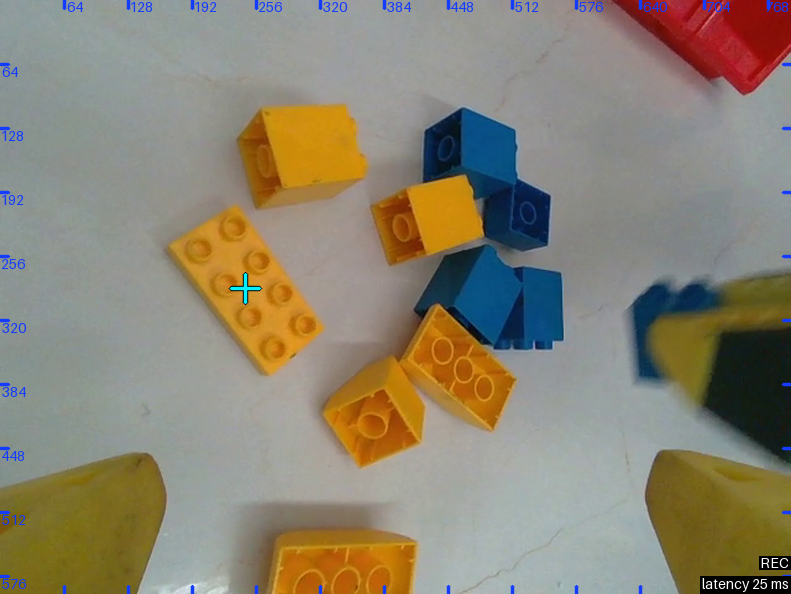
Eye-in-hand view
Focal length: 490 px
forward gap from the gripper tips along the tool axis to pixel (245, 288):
10.5 cm.
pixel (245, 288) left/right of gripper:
Left.
